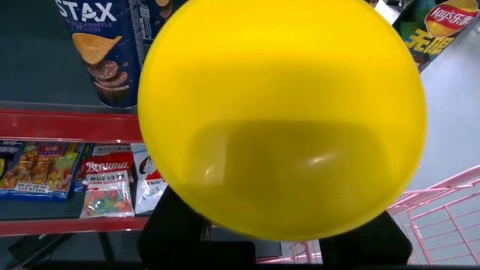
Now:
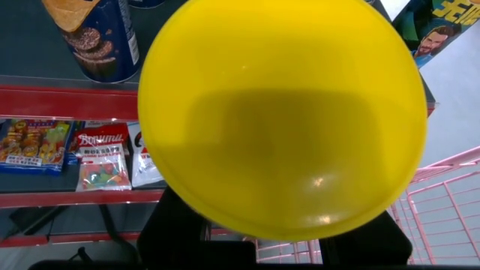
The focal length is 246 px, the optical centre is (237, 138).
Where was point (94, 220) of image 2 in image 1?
[93, 252]
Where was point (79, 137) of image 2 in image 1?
[86, 165]
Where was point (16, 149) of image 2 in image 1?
[26, 177]
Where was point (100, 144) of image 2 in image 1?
[106, 171]
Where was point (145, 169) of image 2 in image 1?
[148, 196]
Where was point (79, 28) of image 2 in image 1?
[101, 61]
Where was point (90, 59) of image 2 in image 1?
[107, 87]
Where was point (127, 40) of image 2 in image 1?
[140, 71]
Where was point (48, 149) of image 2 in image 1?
[56, 176]
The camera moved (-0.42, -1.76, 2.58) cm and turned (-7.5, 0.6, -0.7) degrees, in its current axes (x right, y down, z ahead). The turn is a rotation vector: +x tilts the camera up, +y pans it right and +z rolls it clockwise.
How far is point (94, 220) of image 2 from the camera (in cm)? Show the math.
In image 1: (93, 252)
Lens distortion: small
Corrected for the turn = (93, 252) rotated by (7.5, -0.6, 0.7) degrees = (96, 214)
Parallax in y = 214 - 220 = -6 px, too small to triangulate
Estimated depth ≈ 95.7 cm
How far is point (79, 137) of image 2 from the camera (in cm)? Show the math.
In image 1: (86, 165)
Lens distortion: small
Corrected for the turn = (86, 165) rotated by (7.5, -0.6, 0.7) degrees = (83, 131)
Parallax in y = 131 - 137 = -6 px, too small to triangulate
Estimated depth ≈ 64.4 cm
